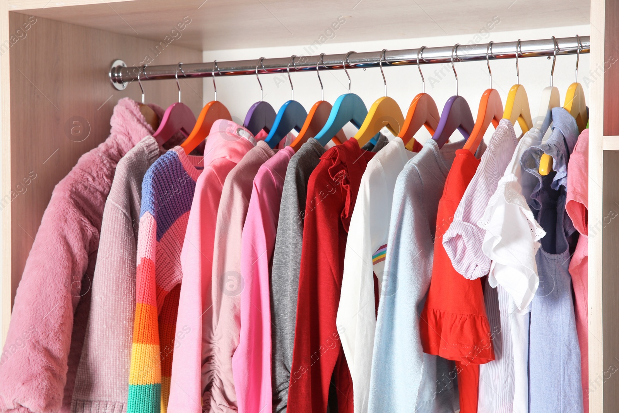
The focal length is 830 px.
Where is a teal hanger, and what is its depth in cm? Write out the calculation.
Position in the image: (345, 113)
Edges: (324, 145), (353, 51)
Size in pixels = sqrt((353 - 324)^2 + (145 - 51)^2) = 98 px
Actual size: about 14.8 cm
Depth = focal length * actual size / size in pixels = 830 * 14.8 / 98 = 125.3 cm
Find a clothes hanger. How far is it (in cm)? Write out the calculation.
Position in the image: (571, 108)
Edges: (546, 174), (577, 35)
Size in pixels = sqrt((577 - 546)^2 + (174 - 35)^2) = 142 px
Actual size: about 20.3 cm
Depth = focal length * actual size / size in pixels = 830 * 20.3 / 142 = 118.7 cm
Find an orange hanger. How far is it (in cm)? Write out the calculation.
Position in the image: (485, 112)
Edges: (474, 153), (491, 41)
Size in pixels = sqrt((491 - 474)^2 + (153 - 41)^2) = 113 px
Actual size: about 16.2 cm
Depth = focal length * actual size / size in pixels = 830 * 16.2 / 113 = 119.0 cm
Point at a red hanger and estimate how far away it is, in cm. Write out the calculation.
Position in the image: (419, 114)
Edges: (413, 151), (426, 47)
Size in pixels = sqrt((426 - 413)^2 + (151 - 47)^2) = 105 px
Actual size: about 15.5 cm
Depth = focal length * actual size / size in pixels = 830 * 15.5 / 105 = 122.5 cm
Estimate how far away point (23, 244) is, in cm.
125.0
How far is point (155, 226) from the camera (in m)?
1.163
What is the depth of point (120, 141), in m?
1.310
